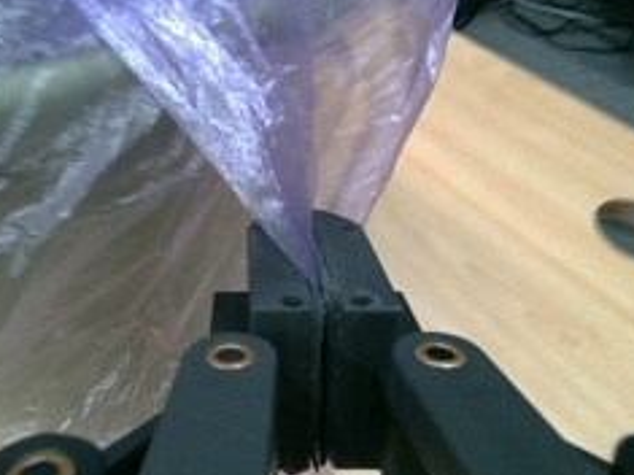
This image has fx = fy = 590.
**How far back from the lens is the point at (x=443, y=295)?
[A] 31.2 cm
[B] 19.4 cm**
A

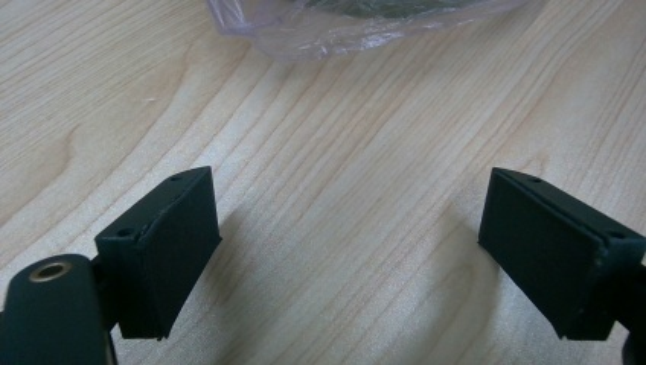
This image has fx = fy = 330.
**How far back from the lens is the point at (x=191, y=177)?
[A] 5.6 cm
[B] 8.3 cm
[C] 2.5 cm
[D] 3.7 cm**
B

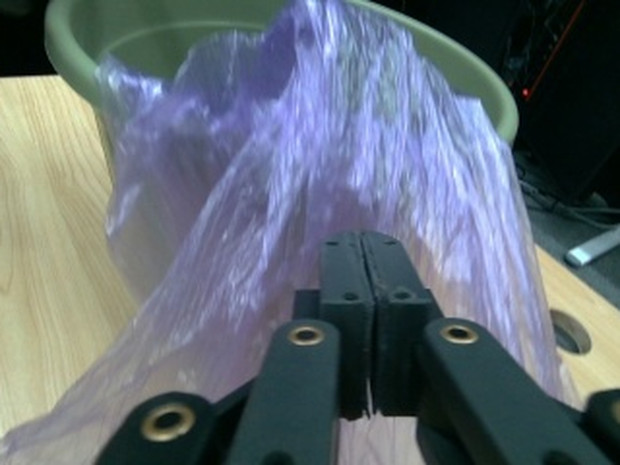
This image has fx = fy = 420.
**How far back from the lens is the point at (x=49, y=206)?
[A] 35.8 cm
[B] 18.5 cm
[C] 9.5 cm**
A

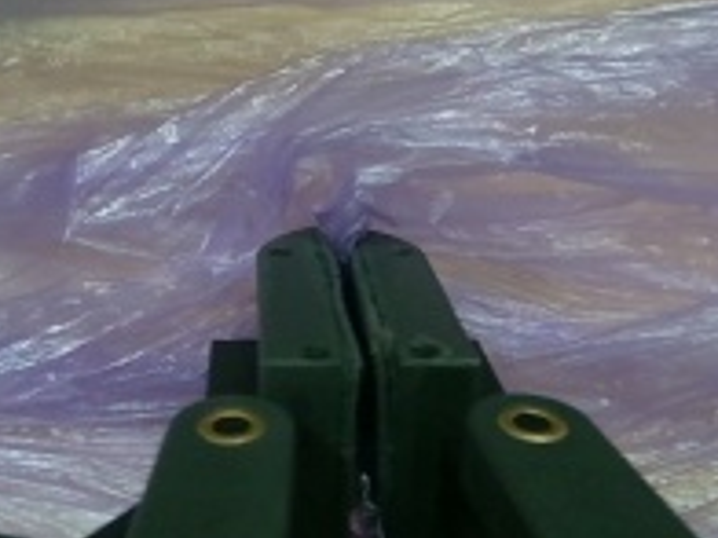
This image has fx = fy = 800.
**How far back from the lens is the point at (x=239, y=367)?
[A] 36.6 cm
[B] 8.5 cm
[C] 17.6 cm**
B

